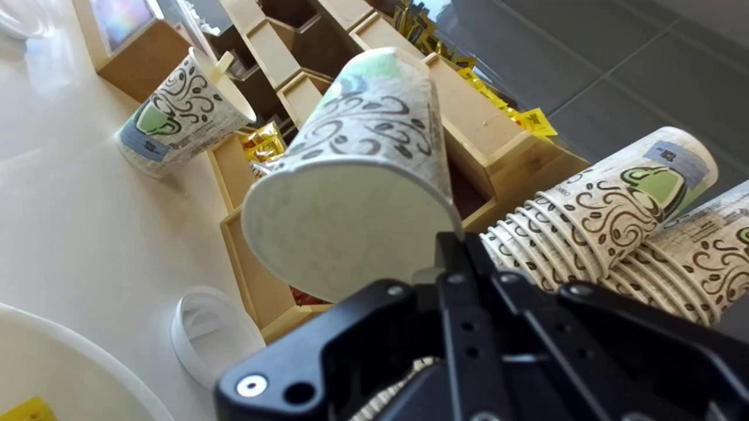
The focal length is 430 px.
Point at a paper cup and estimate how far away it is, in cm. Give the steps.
Pixel: (347, 212)
Endpoints: (299, 131), (435, 236)
Size in the image = √((435 − 299)² + (236 − 131)²) = 172 px
Actual size ≈ 6.8 cm
Depth = focal length × actual size / size in the image = 430 × 6.8 / 172 = 17.0 cm
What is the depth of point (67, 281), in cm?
26.0
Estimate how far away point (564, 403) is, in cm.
8.3
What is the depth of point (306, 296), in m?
0.42
